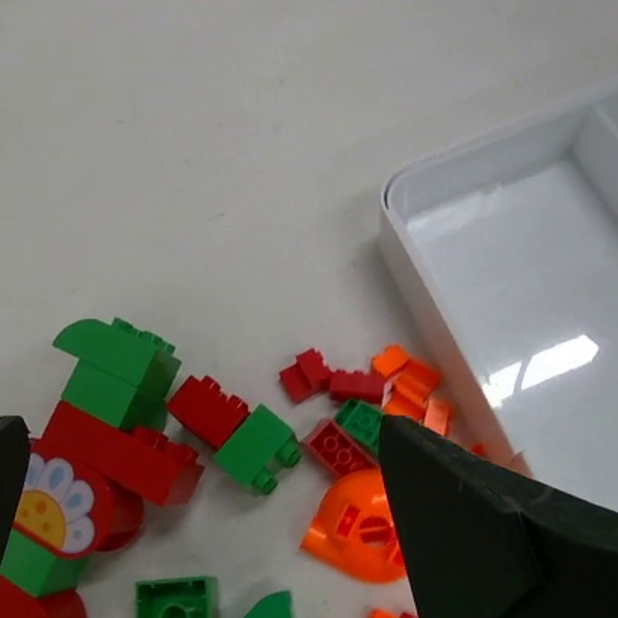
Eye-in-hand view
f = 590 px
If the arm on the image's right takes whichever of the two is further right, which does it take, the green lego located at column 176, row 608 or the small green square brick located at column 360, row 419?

the small green square brick

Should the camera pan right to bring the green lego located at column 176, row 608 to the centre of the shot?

no

